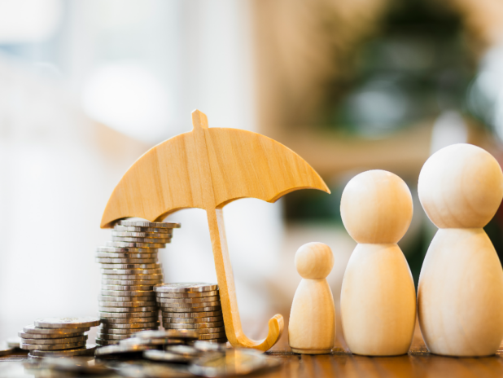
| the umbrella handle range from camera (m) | 0.258 |
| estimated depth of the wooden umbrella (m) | 0.256 |
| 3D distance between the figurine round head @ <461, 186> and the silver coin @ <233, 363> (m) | 0.091 |
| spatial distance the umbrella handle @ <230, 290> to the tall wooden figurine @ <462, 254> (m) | 0.079 |
